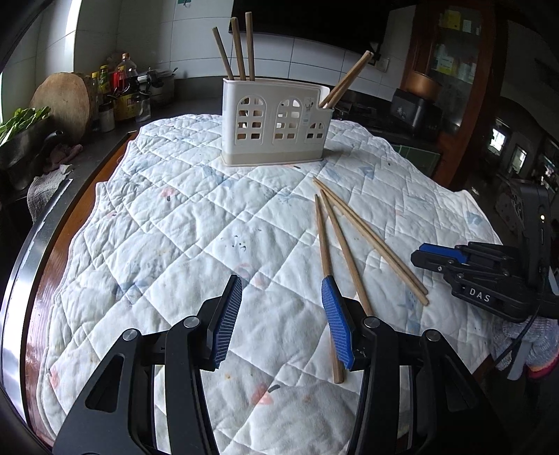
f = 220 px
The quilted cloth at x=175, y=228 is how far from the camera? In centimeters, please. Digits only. 22.4
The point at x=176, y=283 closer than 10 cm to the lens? No
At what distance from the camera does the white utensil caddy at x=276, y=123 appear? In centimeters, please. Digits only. 30.8
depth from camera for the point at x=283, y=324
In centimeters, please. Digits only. 16.2
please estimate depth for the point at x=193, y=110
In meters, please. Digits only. 0.714
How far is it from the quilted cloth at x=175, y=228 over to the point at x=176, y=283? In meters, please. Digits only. 0.075
